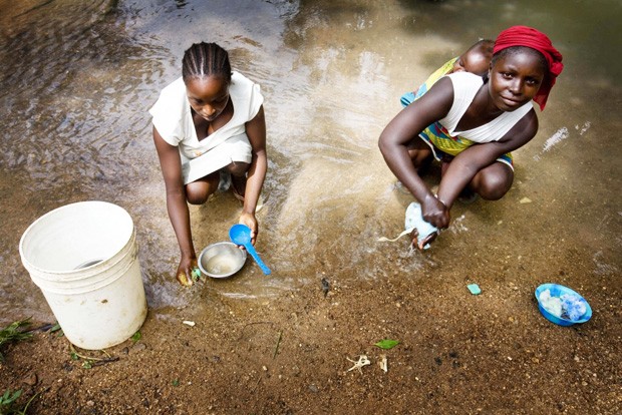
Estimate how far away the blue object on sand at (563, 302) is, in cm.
223.8
